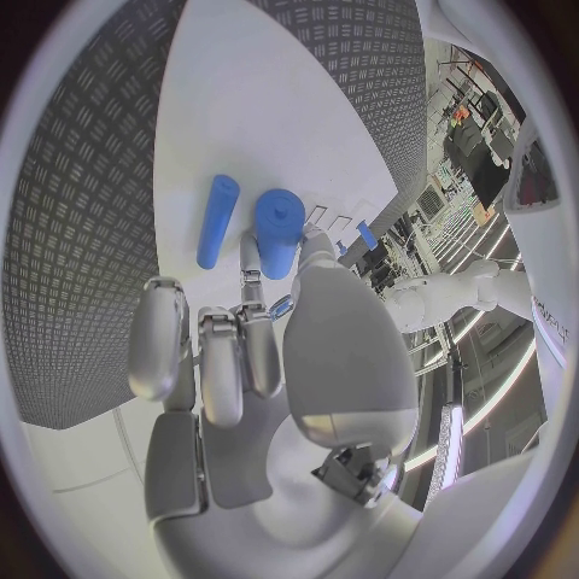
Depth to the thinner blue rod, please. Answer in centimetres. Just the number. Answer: 7.6
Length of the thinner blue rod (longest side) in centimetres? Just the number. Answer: 4.8
